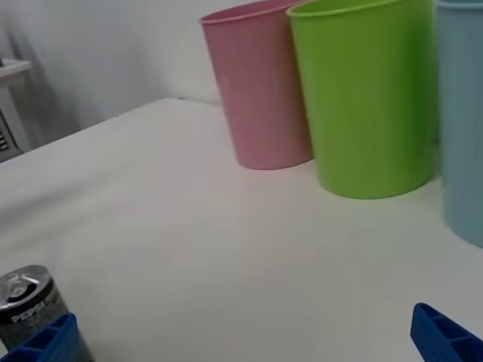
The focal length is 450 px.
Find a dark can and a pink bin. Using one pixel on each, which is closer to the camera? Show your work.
Dark can: at (16, 307), depth: about 32.3 cm
Pink bin: at (253, 59), depth: about 59.7 cm
Comparison: 32.3 < 59.7
Closer to the camera: dark can
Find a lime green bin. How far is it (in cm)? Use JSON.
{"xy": [368, 77], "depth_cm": 47.3}
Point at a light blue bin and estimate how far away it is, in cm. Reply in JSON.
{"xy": [480, 38], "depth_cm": 34.0}
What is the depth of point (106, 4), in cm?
125.6
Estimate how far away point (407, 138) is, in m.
0.510
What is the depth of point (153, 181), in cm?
73.1
